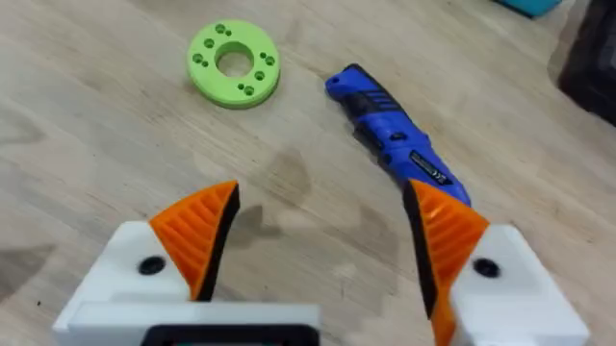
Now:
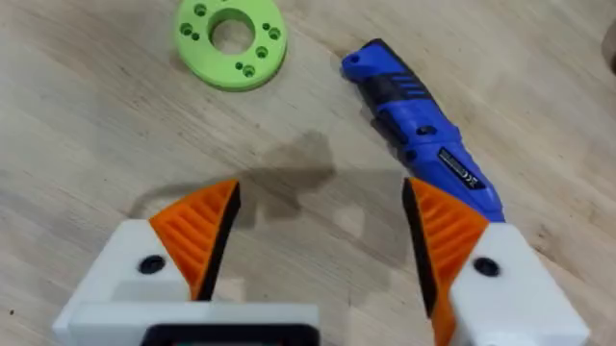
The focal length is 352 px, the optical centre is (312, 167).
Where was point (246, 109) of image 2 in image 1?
[247, 123]
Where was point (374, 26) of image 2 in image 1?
[354, 56]
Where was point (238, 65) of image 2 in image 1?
[240, 86]
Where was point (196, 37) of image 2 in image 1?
[206, 65]
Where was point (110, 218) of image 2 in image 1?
[129, 218]
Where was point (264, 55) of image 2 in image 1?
[261, 78]
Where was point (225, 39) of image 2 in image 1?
[229, 67]
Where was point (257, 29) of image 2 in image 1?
[255, 57]
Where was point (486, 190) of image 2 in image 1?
[454, 186]
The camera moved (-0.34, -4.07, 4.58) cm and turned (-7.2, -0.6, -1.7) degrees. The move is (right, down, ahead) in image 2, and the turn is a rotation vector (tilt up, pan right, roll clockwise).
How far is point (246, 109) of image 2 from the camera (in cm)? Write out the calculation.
In image 1: (247, 123)
Lens distortion: small
With the camera's turn undone = (247, 123) rotated by (7.2, 0.6, 1.7) degrees = (251, 75)
Parallax in y = 75 - 109 = -34 px
Pixels from centre = 75 - 167 = -92 px
Depth = (focal length × move down - pixels from centre × move ahead) / parallax = (352 × (-4.07) - (-92) × 4.58) / (-34) = (-1432.64 - (-421.36)) / (-34) = -1011.28 / (-34) = 29.7 cm
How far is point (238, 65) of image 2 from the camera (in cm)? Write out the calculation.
In image 1: (240, 86)
Lens distortion: small
With the camera's turn undone = (240, 86) rotated by (7.2, 0.6, 1.7) degrees = (244, 36)
Parallax in y = 36 - 65 = -29 px
Pixels from centre = 36 - 167 = -131 px
Depth = (focal length × move down - pixels from centre × move ahead) / parallax = (352 × (-4.07) - (-131) × 4.58) / (-29) = (-1432.64 - (-599.98)) / (-29) = -832.66 / (-29) = 28.7 cm
